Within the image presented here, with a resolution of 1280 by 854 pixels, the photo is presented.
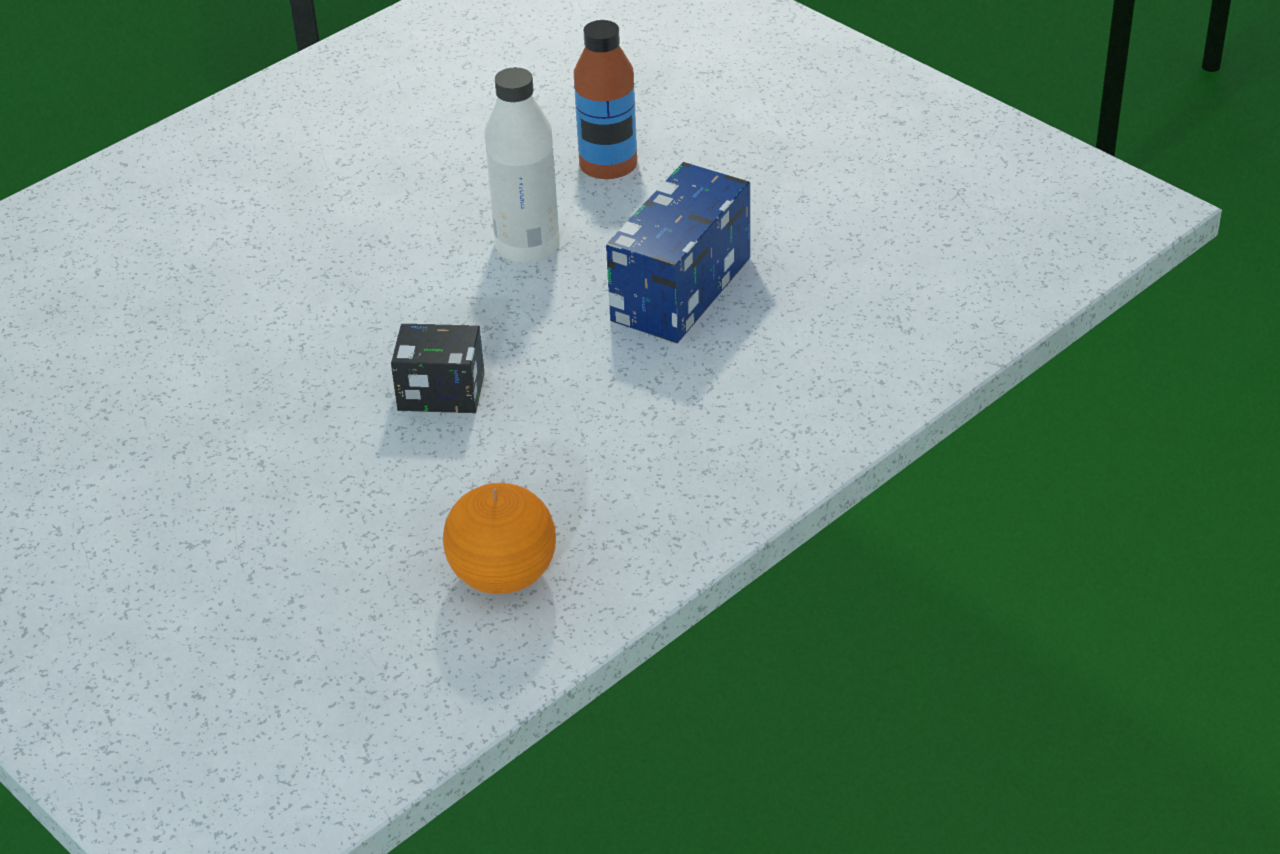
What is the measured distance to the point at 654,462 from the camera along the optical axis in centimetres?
165.0

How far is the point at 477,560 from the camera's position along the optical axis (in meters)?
1.51

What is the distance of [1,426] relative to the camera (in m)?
1.71

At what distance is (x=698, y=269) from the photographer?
5.710 feet

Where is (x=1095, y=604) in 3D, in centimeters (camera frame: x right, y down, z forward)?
(53.5, 20.8, 262.4)

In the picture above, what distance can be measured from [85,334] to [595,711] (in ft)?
3.04

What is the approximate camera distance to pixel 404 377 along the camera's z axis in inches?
66.08

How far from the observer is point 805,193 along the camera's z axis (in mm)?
1893

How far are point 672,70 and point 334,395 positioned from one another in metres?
0.52

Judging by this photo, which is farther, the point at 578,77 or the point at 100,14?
the point at 100,14

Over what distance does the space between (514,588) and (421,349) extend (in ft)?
0.79

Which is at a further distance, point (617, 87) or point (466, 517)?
point (617, 87)

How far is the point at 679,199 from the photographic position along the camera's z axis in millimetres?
1761

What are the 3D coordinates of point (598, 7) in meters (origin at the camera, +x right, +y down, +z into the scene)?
(-0.039, -0.399, 2.127)

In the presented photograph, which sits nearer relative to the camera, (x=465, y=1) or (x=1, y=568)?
(x=1, y=568)

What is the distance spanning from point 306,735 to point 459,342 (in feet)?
1.16

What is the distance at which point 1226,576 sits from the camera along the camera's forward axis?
265.0 centimetres

